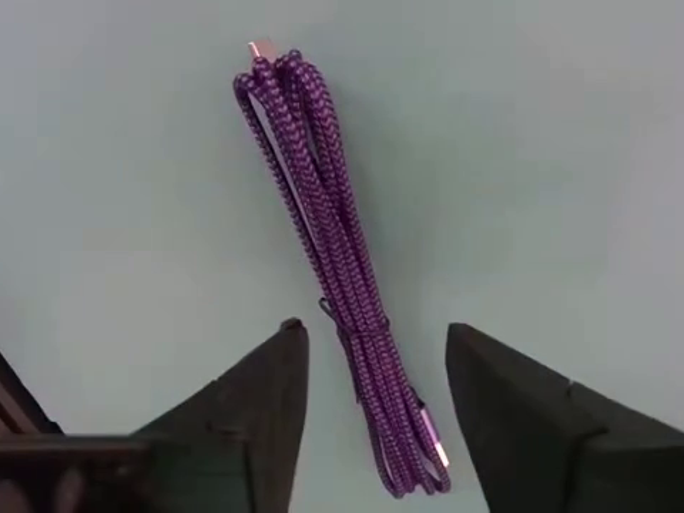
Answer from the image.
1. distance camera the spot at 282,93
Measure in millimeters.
120 millimeters.
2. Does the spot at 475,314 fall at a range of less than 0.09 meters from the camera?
No.
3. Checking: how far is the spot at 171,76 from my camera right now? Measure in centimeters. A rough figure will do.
Roughly 15 centimeters from the viewpoint.
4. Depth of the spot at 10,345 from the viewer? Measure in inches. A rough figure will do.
The depth is 8 inches.
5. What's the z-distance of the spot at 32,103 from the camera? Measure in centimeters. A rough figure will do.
Estimated at 16 centimeters.
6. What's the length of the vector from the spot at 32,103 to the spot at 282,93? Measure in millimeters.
It's about 98 millimeters.
